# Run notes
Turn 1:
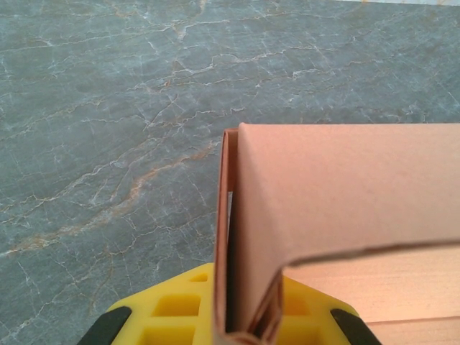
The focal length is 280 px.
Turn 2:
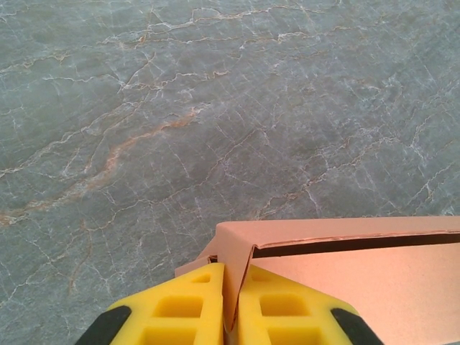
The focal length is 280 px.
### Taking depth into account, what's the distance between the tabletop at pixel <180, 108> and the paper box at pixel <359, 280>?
About 17.9 cm.

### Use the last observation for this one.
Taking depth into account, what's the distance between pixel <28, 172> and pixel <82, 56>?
About 10.5 cm.

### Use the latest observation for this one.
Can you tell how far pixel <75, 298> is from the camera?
About 16.9 cm.

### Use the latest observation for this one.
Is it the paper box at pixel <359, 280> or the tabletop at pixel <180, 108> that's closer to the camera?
The paper box.

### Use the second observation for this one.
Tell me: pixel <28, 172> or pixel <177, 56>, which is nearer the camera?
Pixel <28, 172>.

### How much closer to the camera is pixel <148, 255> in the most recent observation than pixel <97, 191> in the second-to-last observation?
3.0 cm.

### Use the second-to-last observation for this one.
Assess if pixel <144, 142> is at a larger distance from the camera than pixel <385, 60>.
No.

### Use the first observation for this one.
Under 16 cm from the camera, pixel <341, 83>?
No.

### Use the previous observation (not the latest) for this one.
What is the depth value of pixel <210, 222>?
About 22.0 cm.

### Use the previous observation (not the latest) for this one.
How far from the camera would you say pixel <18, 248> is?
About 19.0 cm.

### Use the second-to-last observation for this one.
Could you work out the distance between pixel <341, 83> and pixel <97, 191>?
About 28.4 cm.

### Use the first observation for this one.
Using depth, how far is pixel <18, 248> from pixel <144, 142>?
About 11.9 cm.

